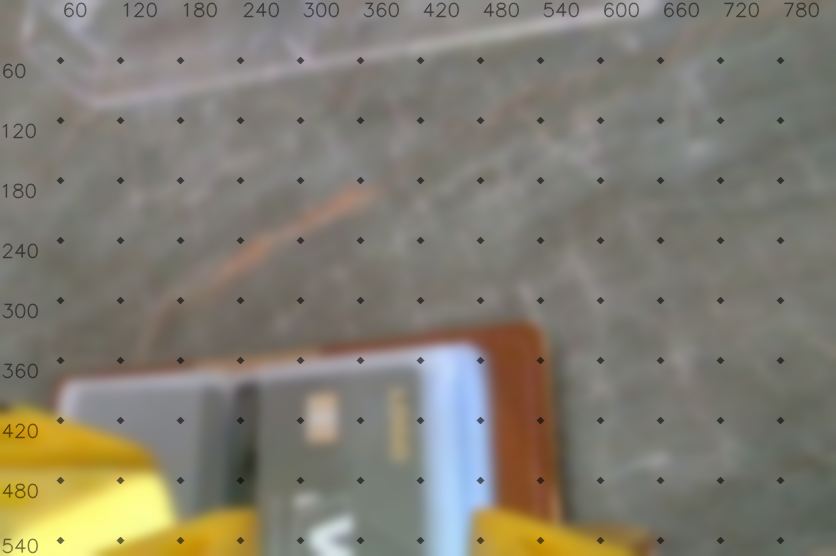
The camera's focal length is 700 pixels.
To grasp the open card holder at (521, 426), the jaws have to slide right.
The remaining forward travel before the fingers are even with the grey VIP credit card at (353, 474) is 5 centimeters.
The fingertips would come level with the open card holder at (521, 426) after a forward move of 5 centimeters.
